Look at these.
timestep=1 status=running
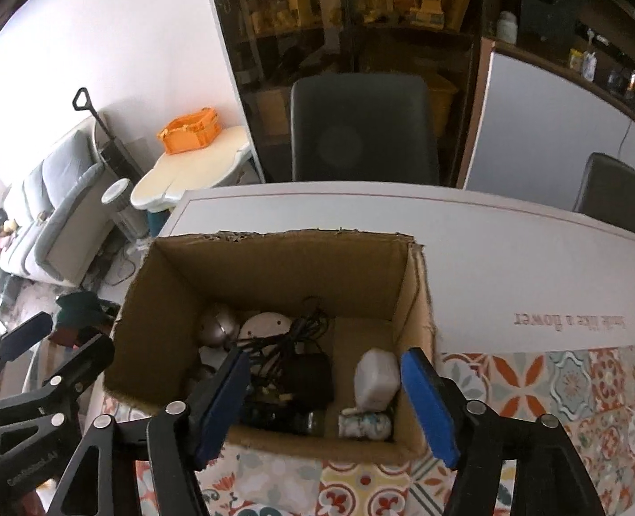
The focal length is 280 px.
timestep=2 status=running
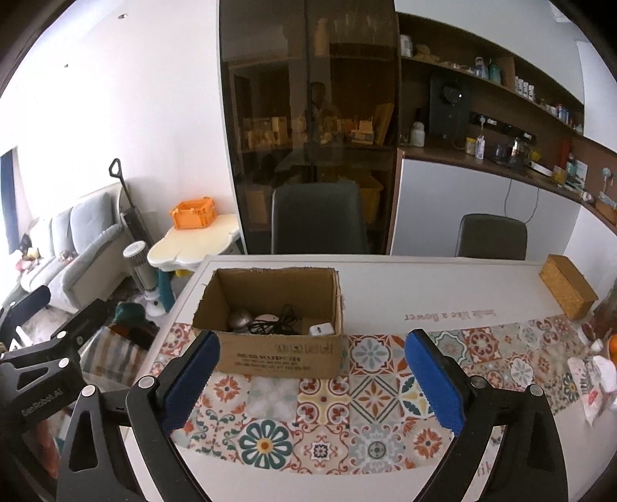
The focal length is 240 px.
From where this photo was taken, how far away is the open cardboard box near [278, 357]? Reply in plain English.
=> I'd say 351 millimeters.
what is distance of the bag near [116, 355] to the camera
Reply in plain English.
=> I'd estimate 402 millimeters.
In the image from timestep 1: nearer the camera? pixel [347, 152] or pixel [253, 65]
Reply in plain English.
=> Pixel [347, 152], I think.
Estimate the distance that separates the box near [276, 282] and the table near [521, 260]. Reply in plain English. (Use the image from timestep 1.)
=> 352 millimeters or so.
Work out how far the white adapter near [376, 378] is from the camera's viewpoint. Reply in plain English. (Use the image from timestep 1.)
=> I'd say 203 millimeters.
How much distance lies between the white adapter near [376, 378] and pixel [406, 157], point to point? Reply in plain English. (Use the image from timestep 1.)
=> Around 633 millimeters.
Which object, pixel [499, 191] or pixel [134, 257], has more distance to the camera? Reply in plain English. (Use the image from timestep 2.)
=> Pixel [134, 257] is further away.
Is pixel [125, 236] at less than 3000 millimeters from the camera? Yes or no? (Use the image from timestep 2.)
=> Yes
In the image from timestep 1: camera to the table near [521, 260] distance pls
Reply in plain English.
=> About 330 millimeters from the camera.
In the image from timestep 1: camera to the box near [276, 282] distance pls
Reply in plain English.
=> It's about 259 millimeters away.
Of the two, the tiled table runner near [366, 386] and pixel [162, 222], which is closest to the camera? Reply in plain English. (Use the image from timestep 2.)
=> The tiled table runner near [366, 386] is the nearer one.
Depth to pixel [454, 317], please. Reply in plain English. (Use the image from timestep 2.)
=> Maybe 495 millimeters.
